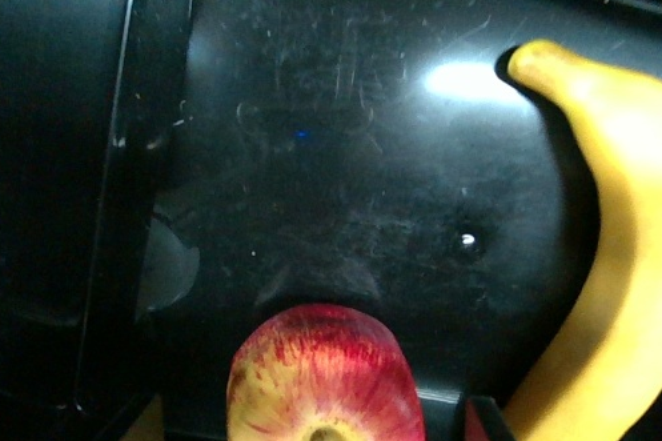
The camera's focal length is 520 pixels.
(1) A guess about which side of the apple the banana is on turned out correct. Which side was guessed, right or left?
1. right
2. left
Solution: 1
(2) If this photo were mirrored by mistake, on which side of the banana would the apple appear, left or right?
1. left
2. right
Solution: 2
